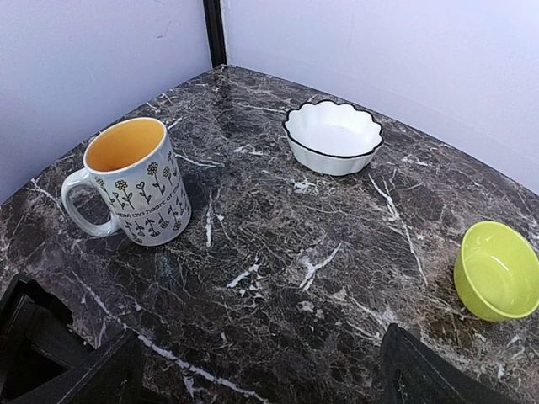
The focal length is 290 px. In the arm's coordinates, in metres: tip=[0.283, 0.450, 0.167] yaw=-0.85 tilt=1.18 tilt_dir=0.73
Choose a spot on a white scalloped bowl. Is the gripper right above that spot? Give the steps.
White scalloped bowl: at (335, 139)
Where the gripper would land: (266, 389)
Gap right in the image ≈ 0.106 m
Gap up in the image ≈ 0.325 m
Image right, in the arm's axes = (cos(yaw), sin(yaw)) = (cos(-0.85), sin(-0.85)) = (0.660, -0.751)
Image up, in the arm's axes = (-sin(yaw), cos(yaw)) = (0.751, 0.660)
Move = gap right · image right + gap up · image up = 0.106 · (0.660, -0.751) + 0.325 · (0.751, 0.660) = (0.314, 0.135) m
Target = tip + move = (0.283, 0.450) + (0.314, 0.135) = (0.597, 0.585) m
Distance to move = √(0.314² + 0.135²) = 0.342 m
Lined up (within 0.02 m)? 0.342 ≥ 0.02, so no
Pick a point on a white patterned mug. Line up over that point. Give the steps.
White patterned mug: at (124, 174)
Where the gripper would land: (266, 389)
Gap right in the image ≈ -0.118 m
Gap up in the image ≈ 0.145 m
Image right, in the arm's axes = (cos(yaw), sin(yaw)) = (cos(-0.85), sin(-0.85)) = (0.660, -0.751)
Image up, in the arm's axes = (-sin(yaw), cos(yaw)) = (0.751, 0.660)
Move = gap right · image right + gap up · image up = -0.118 · (0.660, -0.751) + 0.145 · (0.751, 0.660) = (0.031, 0.184) m
Target = tip + move = (0.283, 0.450) + (0.031, 0.184) = (0.314, 0.634) m
Distance to move = √(0.031² + 0.184²) = 0.187 m
Lined up to begin with (within 0.02 m)? 0.187 ≥ 0.02, so no
